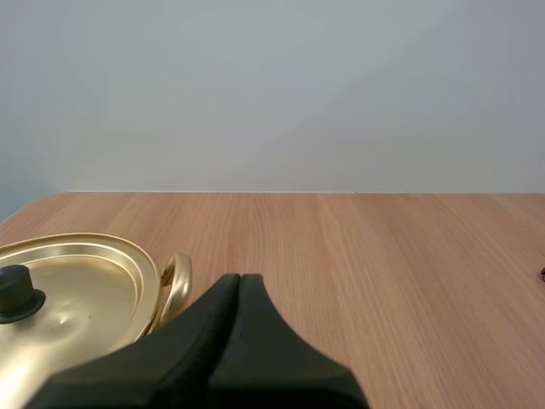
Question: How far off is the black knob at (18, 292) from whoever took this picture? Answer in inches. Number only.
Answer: 7.6

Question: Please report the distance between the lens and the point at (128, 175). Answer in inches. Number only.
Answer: 19.1

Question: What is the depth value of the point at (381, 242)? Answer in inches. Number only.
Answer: 15.4

